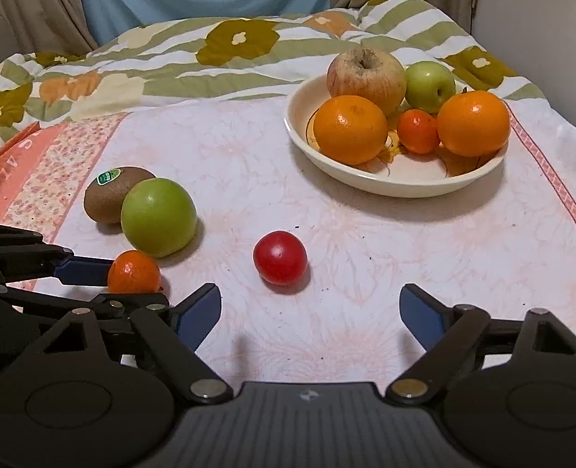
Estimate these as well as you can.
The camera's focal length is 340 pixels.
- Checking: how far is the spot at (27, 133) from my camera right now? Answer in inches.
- It's roughly 14.9 in from the lens.
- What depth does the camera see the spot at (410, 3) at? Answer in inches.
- Estimated at 35.5 in.
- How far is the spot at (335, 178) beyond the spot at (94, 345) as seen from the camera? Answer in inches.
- Something like 7.9 in.
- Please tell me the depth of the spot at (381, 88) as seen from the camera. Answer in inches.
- Roughly 10.4 in.
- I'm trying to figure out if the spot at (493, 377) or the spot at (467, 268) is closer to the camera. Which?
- It looks like the spot at (493, 377) is nearer.
